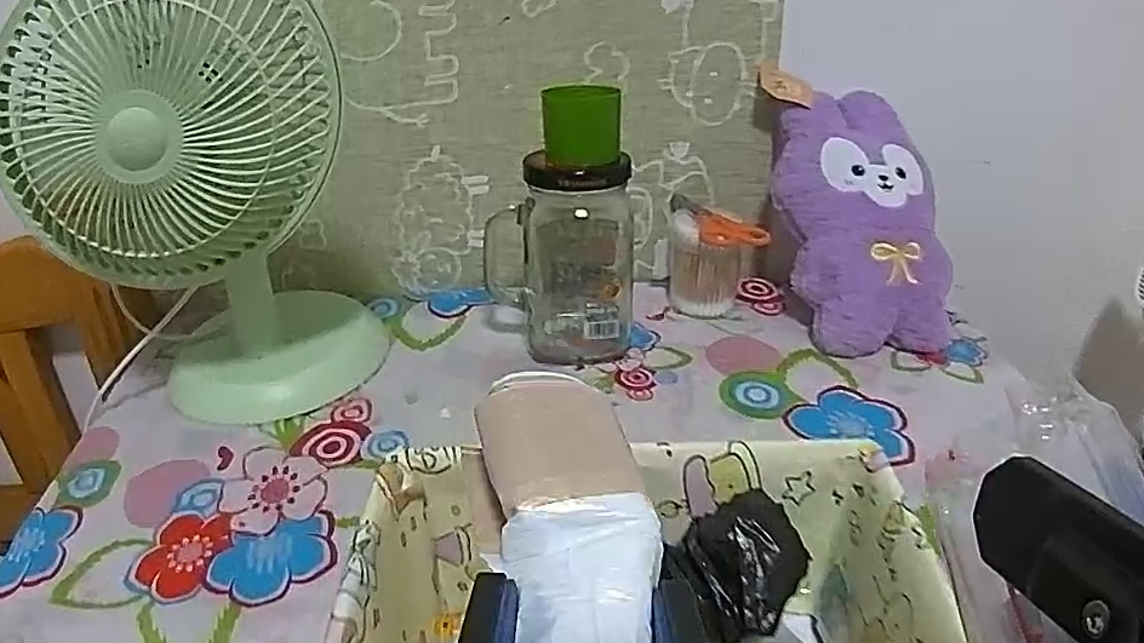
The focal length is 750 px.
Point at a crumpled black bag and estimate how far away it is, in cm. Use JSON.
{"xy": [738, 558], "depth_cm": 26.0}
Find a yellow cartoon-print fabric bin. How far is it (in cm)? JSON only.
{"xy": [921, 586], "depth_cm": 22.5}
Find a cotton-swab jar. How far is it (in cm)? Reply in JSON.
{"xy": [704, 267], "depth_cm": 55.8}
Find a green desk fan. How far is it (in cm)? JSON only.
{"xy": [166, 151], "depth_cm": 32.5}
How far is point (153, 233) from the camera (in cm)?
35.3
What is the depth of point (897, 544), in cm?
24.3
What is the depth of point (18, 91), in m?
0.29
